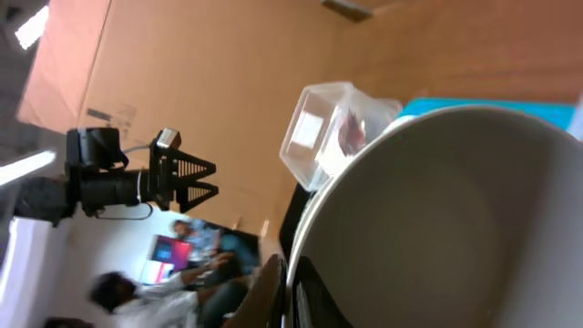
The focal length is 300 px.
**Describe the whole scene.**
The tilted view shows a brown tabletop with a clear plastic container and something blue on it, partly hidden by a large grey, bowl-like object with a pale rim close to the camera. Another black robot arm with a fingered gripper reaches in from the left. The blurry background includes at least one person and bright lights.

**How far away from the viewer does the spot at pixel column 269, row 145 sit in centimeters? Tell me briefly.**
Roughly 105.1 cm from the viewpoint.

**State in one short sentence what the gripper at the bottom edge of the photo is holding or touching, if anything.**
It appears to be gripping the rim of a grey, bowl-like object.

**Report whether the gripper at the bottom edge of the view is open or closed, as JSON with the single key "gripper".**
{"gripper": "closed"}

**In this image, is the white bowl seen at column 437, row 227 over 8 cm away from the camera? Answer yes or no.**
Yes.

